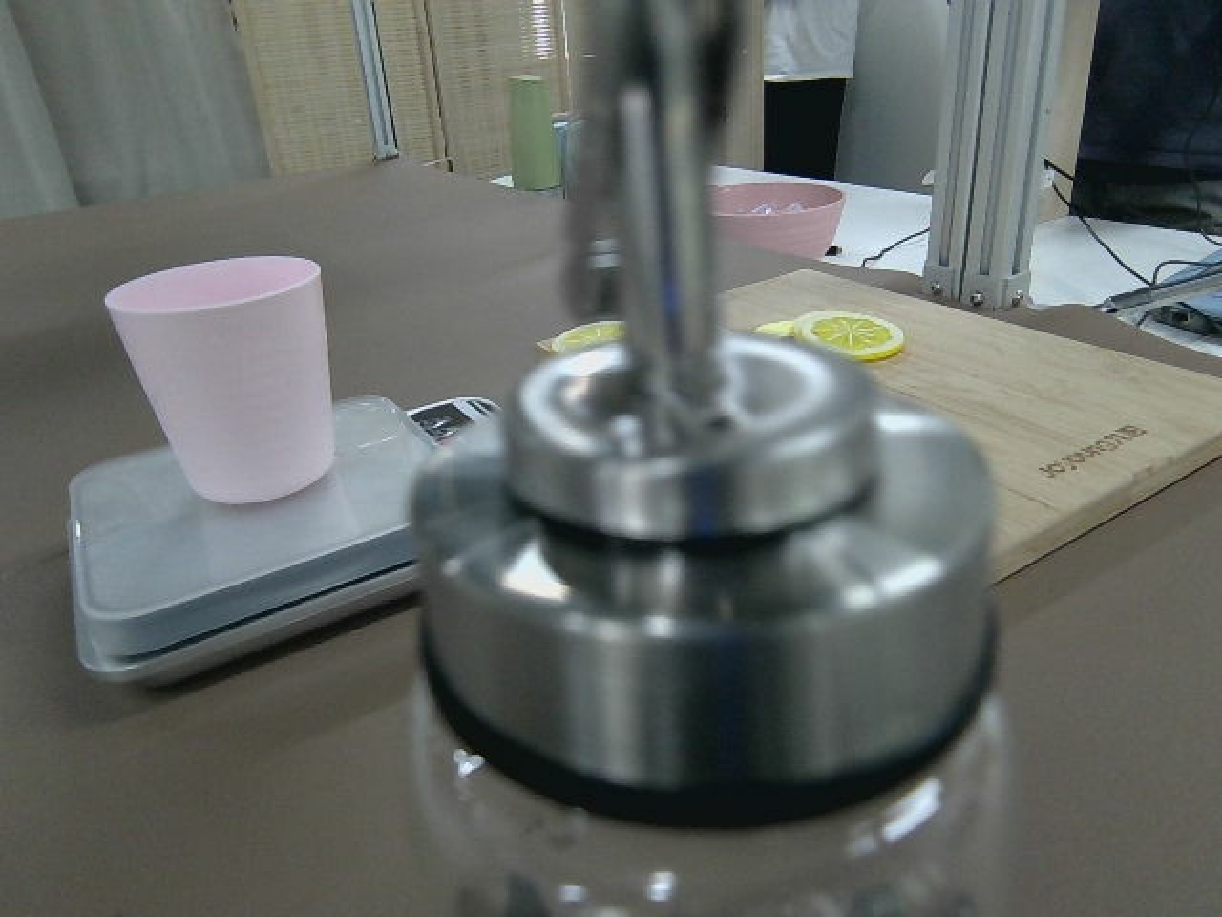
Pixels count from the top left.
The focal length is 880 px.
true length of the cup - 10.2 centimeters
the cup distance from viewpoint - 31.3 centimeters
